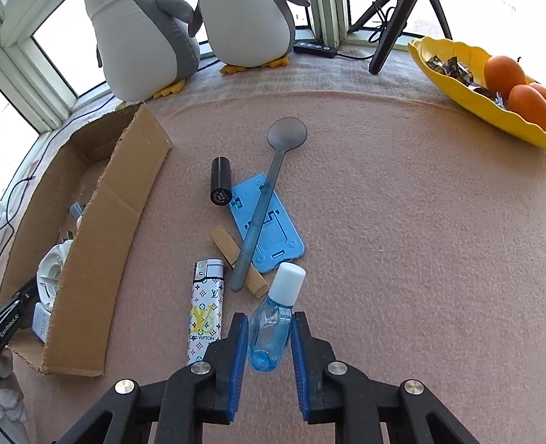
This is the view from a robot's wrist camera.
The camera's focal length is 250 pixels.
> i need the depth for the spot at column 367, row 186
Give it in centimeters.
18.8 centimeters.
> Is the small blue bottle at column 274, row 322 farther from the camera than the spot at column 337, row 301, or is it the other way around?
The spot at column 337, row 301.
> What's nearer the camera in this picture, the spot at column 153, row 210 or the spot at column 216, row 412?
The spot at column 216, row 412.
> The spot at column 160, row 195 and the spot at column 79, row 99: which is further from the camera?
The spot at column 79, row 99.
> How far away from the viewer does the spot at column 137, row 228 sit (centimeters)?
21.3 centimeters.
> Next, the distance between the small blue bottle at column 274, row 322 and the spot at column 216, row 412. Give it in centimeters.
5.5 centimeters.
